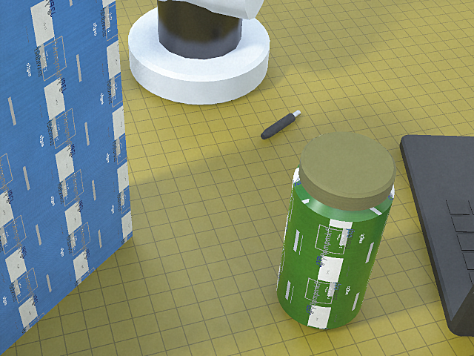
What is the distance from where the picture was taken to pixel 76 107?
0.434m

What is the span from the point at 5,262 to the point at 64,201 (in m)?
0.054

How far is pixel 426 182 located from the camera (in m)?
0.612

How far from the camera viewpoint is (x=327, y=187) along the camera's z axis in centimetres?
42.1

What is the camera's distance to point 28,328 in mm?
500

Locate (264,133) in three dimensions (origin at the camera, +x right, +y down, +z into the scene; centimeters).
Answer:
(2.5, -4.0, 65.3)

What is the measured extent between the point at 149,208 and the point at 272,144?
0.134m

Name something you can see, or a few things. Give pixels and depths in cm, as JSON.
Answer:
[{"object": "plug", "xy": [280, 124], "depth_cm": 66.2}]

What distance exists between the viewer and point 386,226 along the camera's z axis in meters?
0.590

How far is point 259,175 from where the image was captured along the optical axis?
625mm

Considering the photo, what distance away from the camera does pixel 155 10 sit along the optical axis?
2.430 ft

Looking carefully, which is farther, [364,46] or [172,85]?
[364,46]

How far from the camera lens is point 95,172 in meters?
0.483

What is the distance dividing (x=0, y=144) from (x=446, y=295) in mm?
332

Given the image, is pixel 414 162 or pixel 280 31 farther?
pixel 280 31

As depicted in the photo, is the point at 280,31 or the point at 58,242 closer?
the point at 58,242

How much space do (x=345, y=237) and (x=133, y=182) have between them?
233 millimetres

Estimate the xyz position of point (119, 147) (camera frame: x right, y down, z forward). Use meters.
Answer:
(-0.081, -0.021, 0.494)
